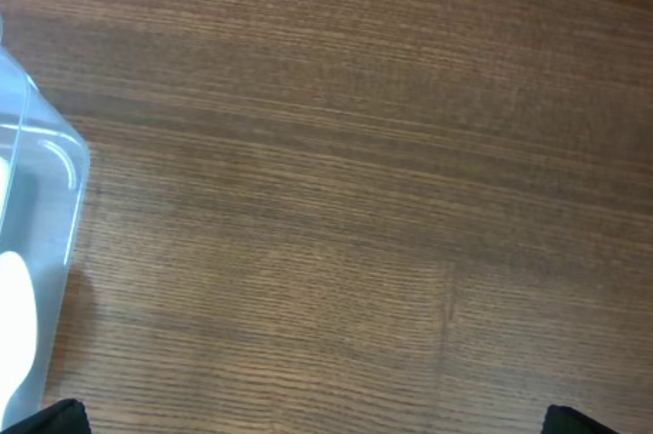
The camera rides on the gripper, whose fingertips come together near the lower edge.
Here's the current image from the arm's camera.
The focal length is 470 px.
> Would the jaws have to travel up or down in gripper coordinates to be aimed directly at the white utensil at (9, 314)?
Down.
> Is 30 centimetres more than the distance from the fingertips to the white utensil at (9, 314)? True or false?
True.
